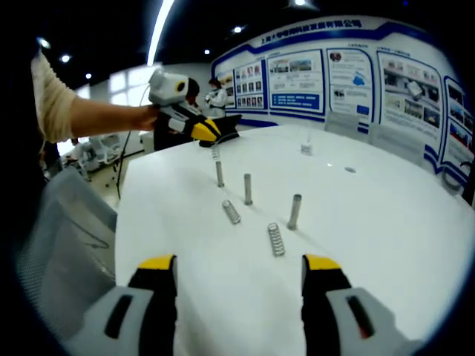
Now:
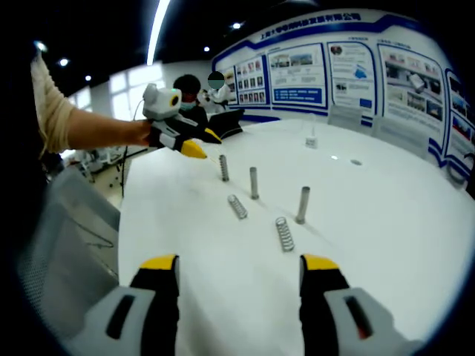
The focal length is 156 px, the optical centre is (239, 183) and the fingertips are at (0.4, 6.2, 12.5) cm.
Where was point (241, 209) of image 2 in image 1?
[235, 214]
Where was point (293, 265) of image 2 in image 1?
[285, 268]
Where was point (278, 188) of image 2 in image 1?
[272, 194]
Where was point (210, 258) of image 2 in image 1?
[205, 260]
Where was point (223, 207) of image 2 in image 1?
[218, 211]
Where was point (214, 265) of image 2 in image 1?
[209, 267]
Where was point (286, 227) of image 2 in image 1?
[277, 233]
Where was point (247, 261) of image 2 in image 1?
[240, 264]
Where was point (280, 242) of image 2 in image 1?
[271, 247]
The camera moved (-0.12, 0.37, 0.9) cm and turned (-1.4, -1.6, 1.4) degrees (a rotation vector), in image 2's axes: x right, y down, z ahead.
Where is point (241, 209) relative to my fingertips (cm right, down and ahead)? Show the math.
In image 1: (235, 214)
Lens distortion: small
With the camera's turn undone = (235, 214) rotated by (1.4, 1.6, -1.4) degrees = (240, 210)
Shift in x = 240 − 241 = -1 px, too small to triangulate
Estimated depth ≈ 24.2 cm
Right of the camera = (x − centre x) × depth / focal length = (241 − 239) × 24.2 / 156 = 0.3 cm
Down from the camera = (y − centre y) × depth / focal length = (209 − 183) × 24.2 / 156 = 4.0 cm
Offset = (right, down, depth) − fingertips = (0.3, 4.0, 24.2) − (0.4, 6.2, 12.5) = (-0.1, -2.2, 11.7) cm
Is that point where the fingertips would close? no
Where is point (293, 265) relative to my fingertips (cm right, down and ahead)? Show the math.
In image 1: (285, 268)
Lens distortion: too large to triangulate
Estimated depth ≈ 15.6 cm
Right of the camera ≈ 6.2 cm
Down from the camera ≈ 9.5 cm
Offset = (right, down, depth) − fingertips = (6.2, 9.5, 15.6) − (0.4, 6.2, 12.5) = (5.8, 3.3, 3.1) cm
Is that point where the fingertips would close? no
